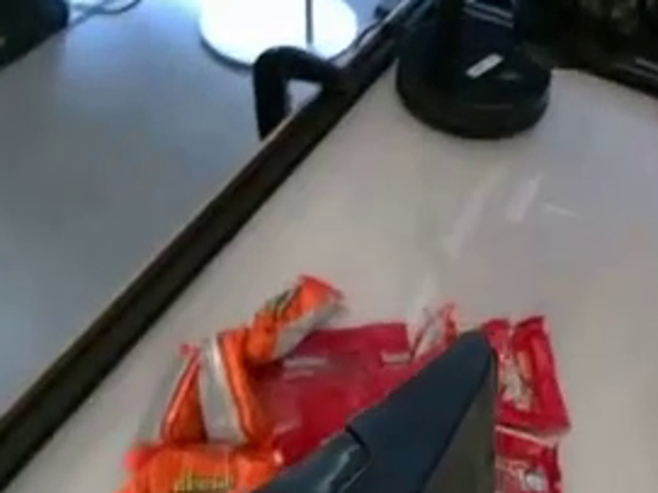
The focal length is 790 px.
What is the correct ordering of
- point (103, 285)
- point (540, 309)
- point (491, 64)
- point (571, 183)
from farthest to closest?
point (103, 285)
point (491, 64)
point (571, 183)
point (540, 309)

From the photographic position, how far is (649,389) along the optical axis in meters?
0.456

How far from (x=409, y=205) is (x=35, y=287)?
1.276 m

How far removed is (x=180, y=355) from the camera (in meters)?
0.485

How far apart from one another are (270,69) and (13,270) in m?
1.230

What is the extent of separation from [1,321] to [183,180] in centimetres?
46.3

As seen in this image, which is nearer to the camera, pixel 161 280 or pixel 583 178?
pixel 161 280

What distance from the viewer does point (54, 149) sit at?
6.372 ft

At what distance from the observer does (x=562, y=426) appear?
1.439 feet

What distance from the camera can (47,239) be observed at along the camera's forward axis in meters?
1.761

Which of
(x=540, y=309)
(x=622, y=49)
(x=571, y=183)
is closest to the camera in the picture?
(x=622, y=49)

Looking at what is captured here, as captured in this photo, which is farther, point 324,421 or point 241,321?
point 241,321

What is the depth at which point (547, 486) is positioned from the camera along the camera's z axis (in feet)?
1.317

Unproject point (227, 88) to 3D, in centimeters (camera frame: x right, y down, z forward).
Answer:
(-24.3, -39.8, 208.0)

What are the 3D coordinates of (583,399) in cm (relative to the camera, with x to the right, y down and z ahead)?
(15.3, 9.3, 45.5)

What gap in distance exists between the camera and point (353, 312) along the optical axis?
503 mm

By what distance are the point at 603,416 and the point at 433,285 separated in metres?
0.138

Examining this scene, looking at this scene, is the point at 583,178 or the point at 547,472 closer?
the point at 547,472

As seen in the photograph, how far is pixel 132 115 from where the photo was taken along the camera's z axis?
2014mm

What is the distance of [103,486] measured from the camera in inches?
17.16

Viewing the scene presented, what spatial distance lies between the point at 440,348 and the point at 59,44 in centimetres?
199.4

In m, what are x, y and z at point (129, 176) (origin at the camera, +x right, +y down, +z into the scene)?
(-0.424, -0.157, 1.879)

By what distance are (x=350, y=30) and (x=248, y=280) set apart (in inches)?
72.82
